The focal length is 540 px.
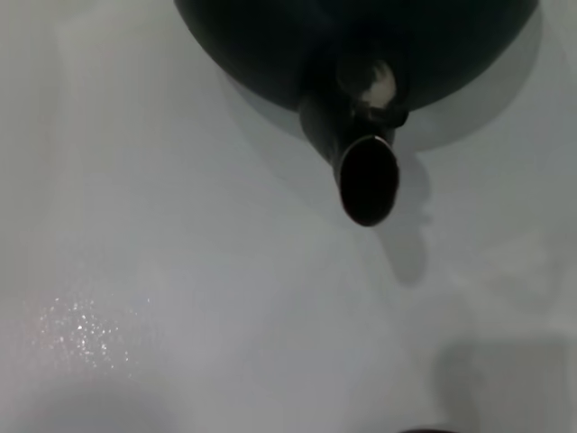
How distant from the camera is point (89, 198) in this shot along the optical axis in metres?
0.206

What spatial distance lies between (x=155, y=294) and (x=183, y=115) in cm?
7.1

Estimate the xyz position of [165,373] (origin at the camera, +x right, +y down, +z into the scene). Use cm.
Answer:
(-4.5, 5.5, 19.3)

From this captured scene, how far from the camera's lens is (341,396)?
0.194 m

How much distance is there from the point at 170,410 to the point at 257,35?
12.7 cm

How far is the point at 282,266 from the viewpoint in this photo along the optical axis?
0.204 metres

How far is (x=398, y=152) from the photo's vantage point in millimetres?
217

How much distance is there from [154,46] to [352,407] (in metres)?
0.159

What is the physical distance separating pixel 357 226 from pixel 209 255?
57mm

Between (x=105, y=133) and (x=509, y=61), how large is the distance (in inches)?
6.53

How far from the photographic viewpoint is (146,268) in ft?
0.659

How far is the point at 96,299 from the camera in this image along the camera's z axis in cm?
19.7

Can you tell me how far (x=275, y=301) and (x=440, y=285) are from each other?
0.062 meters

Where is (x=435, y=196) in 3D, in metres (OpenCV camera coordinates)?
(0.055, -0.008, 0.214)

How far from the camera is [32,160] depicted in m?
0.208

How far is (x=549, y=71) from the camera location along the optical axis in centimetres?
22.8

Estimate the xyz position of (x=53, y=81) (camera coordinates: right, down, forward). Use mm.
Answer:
(-94, -53, 216)

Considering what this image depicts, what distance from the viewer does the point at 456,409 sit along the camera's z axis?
196 millimetres
